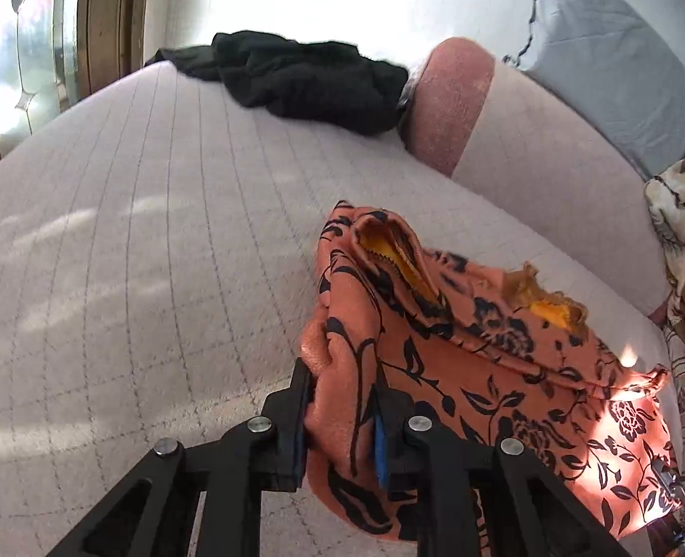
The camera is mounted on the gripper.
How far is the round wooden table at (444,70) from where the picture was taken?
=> not in the image
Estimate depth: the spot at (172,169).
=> 249 millimetres
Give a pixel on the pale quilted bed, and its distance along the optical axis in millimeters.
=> (136,253), 184 millimetres
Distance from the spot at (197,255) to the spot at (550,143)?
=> 527 millimetres
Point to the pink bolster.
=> (450,99)
